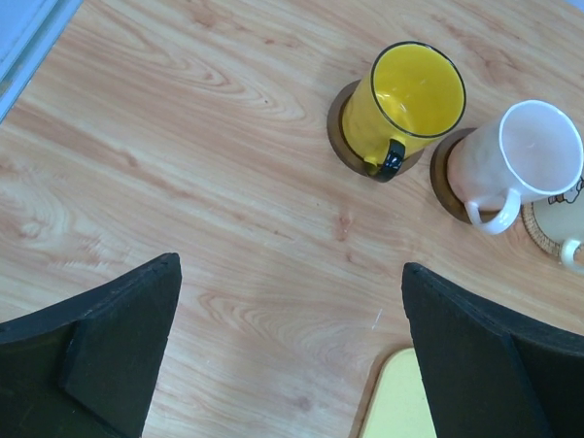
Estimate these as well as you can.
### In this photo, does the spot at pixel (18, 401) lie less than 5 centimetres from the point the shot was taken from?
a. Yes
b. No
b

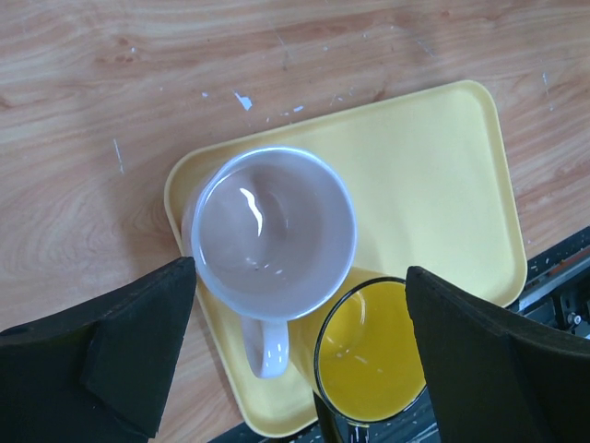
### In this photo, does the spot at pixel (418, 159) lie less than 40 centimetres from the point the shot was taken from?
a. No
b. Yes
b

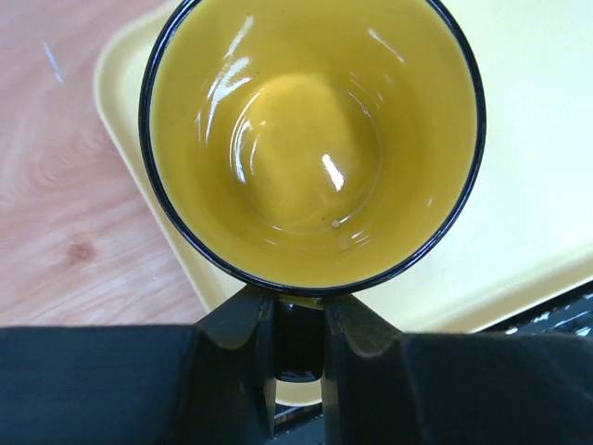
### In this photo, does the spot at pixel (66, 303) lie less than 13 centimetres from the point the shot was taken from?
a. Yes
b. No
b

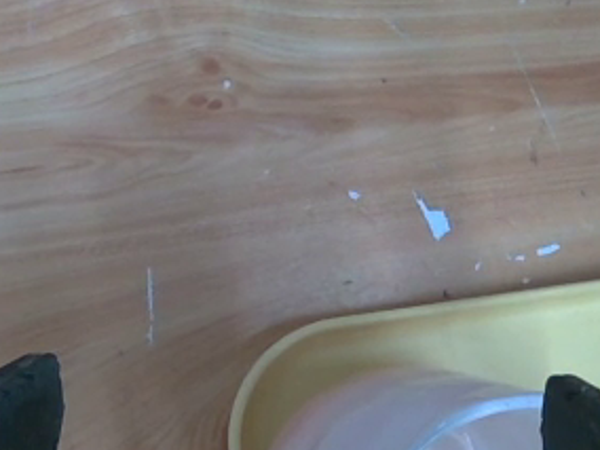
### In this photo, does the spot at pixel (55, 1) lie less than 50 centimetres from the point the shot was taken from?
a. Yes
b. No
a

